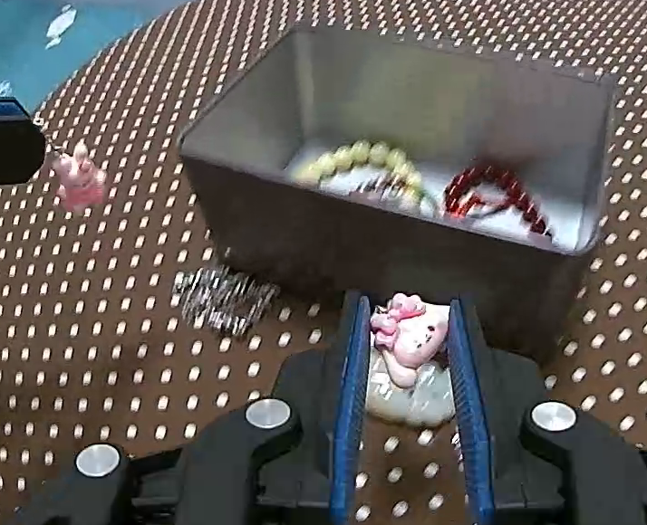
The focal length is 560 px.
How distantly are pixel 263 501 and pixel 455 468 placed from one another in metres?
0.12

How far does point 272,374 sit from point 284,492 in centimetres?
13.6

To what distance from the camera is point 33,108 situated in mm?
859

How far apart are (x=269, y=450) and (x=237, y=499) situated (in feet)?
0.04

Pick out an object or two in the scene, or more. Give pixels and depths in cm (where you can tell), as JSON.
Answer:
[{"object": "red bead bracelet", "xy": [493, 197]}, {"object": "white flat ornament", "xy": [411, 401], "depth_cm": 18.8}, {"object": "pink charm hair clip", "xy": [79, 175]}, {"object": "cream bead bracelet", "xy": [357, 157]}, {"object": "pink bunny charm", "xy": [411, 333], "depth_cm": 12.9}, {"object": "striped silver hair clip", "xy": [224, 297], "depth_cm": 23.1}]

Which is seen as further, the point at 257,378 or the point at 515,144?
the point at 515,144

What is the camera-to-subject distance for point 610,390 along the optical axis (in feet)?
0.60

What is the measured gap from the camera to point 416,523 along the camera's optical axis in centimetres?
16.7

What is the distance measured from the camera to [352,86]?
0.25 m

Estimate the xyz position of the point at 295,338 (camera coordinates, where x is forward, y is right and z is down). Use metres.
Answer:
(0.218, -0.011, 0.030)

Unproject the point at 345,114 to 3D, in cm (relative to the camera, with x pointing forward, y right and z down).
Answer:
(26.6, 1.0, -7.2)

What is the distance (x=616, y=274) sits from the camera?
0.21m

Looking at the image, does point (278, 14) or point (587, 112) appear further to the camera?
point (278, 14)

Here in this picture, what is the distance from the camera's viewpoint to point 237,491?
2.76 inches

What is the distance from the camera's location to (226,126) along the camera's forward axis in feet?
0.72

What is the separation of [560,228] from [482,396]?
0.17m

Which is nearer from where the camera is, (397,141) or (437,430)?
(437,430)

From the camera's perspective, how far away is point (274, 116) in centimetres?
24.9
